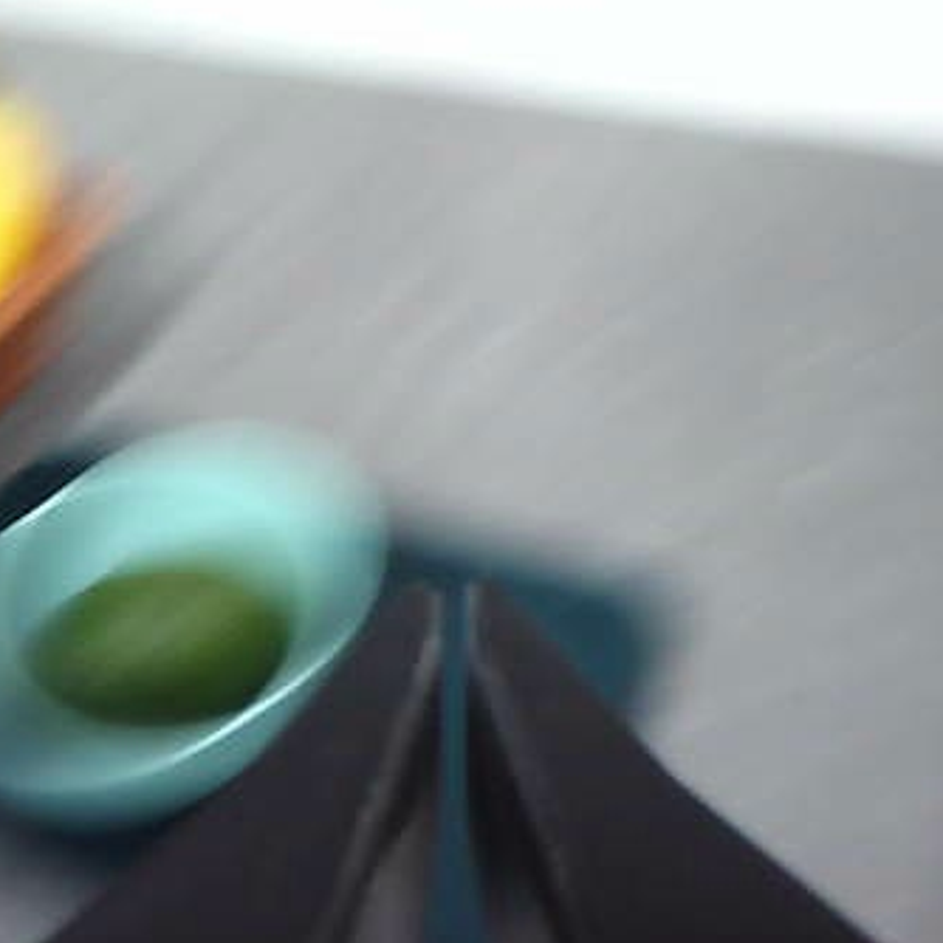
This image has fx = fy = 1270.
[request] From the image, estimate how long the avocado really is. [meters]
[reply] 0.082 meters
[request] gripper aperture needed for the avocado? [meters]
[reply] 0.047 meters
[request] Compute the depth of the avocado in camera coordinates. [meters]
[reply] 0.389 meters
